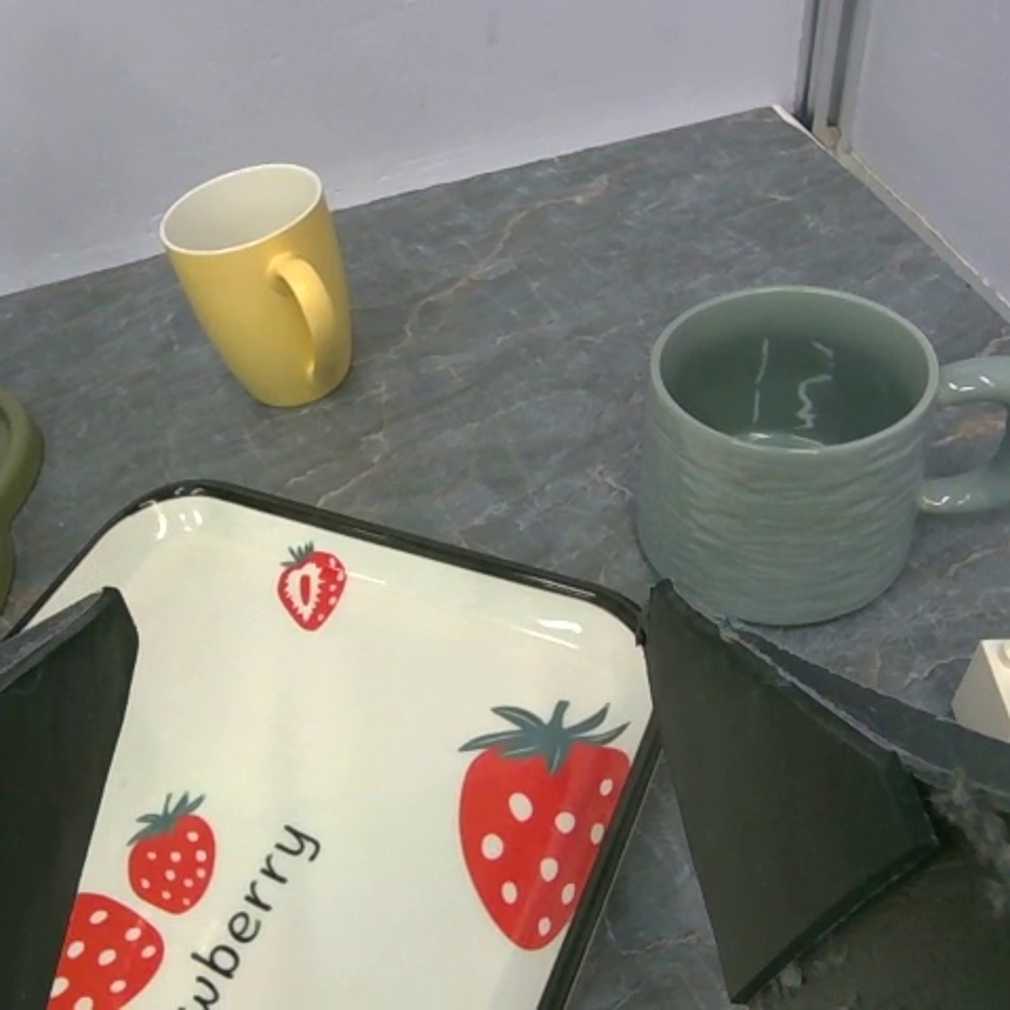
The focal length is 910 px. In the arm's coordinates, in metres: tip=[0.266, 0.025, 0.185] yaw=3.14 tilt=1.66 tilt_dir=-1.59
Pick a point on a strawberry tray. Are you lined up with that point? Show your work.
Strawberry tray: pixel (384, 752)
Where the gripper would land, going straight down: (510, 962)
Gap right in the picture ≈ -0.039 m
Gap up in the picture ≈ 0.075 m
Picture right, in the arm's axes = (cos(yaw), sin(yaw)) = (cos(3.14), sin(3.14)) = (-1.000, 0.002)
Picture up, in the arm's axes = (-sin(yaw), cos(yaw)) = (-0.002, -1.000)
Move = gap right × picture right + gap up × picture up = -0.039 × (-1.000, 0.002) + 0.075 × (-0.002, -1.000) = (0.039, -0.075) m
Goal = tip + move = (0.266, 0.025) + (0.039, -0.075) = (0.305, -0.050) m
Length of the move = √(0.039² + (-0.075)²) = 0.085 m
Lined up (within 0.02 m)? 0.085 ≥ 0.02, so no
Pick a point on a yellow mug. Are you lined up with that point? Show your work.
Yellow mug: pixel (278, 289)
Where the gripper would land, going straight down: (510, 962)
Gap right in the picture ≈ -0.071 m
Gap up in the picture ≈ 0.268 m
Picture right, in the arm's axes = (cos(yaw), sin(yaw)) = (cos(3.14), sin(3.14)) = (-1.000, 0.002)
Picture up, in the arm's axes = (-sin(yaw), cos(yaw)) = (-0.002, -1.000)
Move = gap right × picture right + gap up × picture up = -0.071 × (-1.000, 0.002) + 0.268 × (-0.002, -1.000) = (0.070, -0.268) m
Goal = tip + move = (0.266, 0.025) + (0.070, -0.268) = (0.336, -0.243) m
Length of the move = √(0.070² + (-0.268)²) = 0.277 m
Lined up (within 0.02 m)? 0.277 ≥ 0.02, so no
